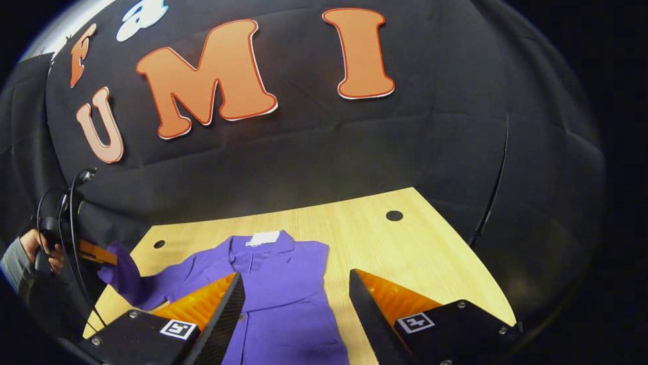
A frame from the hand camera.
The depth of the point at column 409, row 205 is 68.3 centimetres.
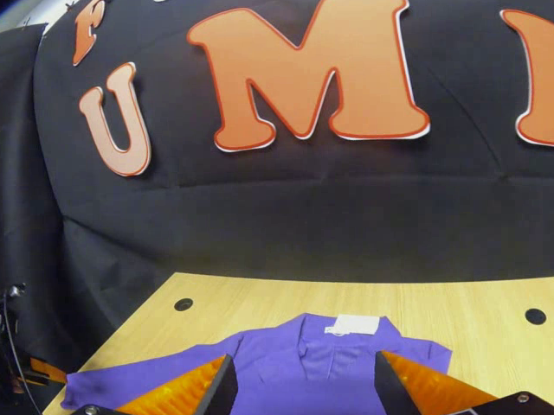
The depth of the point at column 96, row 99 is 52.6 centimetres.
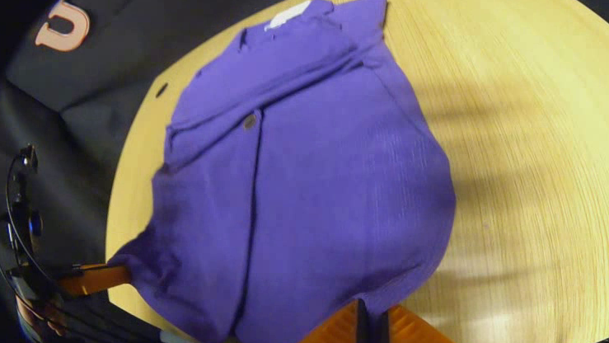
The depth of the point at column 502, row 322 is 11.7 centimetres.
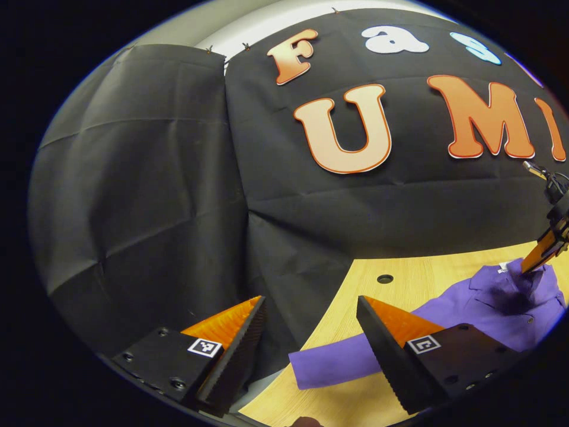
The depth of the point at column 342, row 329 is 37.0 centimetres.
